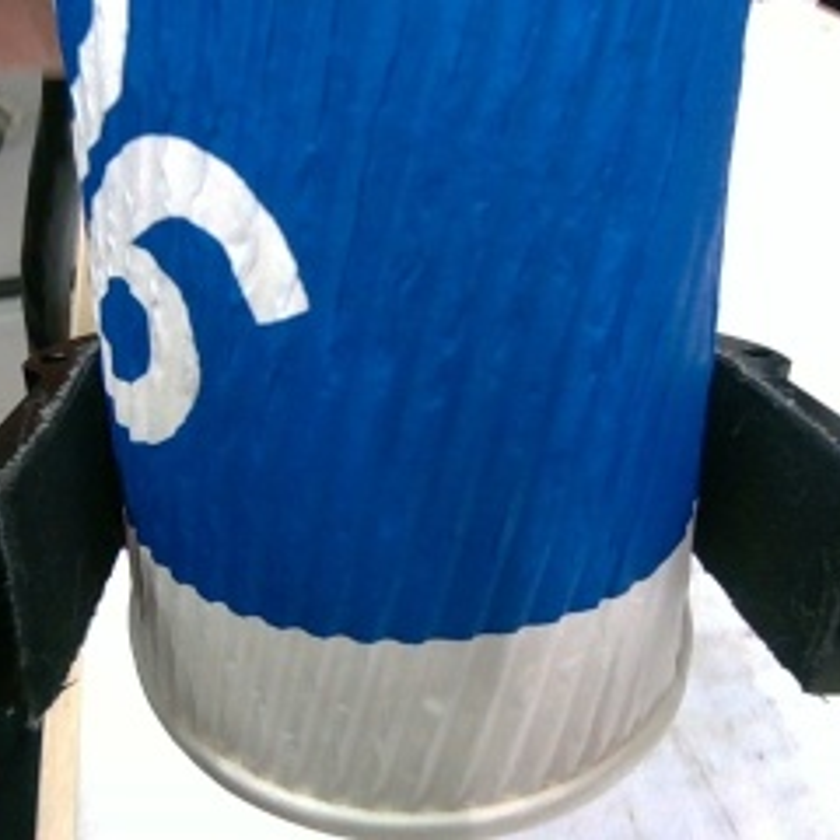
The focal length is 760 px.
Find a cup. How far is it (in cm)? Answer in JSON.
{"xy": [404, 183], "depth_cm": 6.2}
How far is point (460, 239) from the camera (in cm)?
6.3
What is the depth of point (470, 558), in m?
0.073
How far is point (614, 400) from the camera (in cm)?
7.1
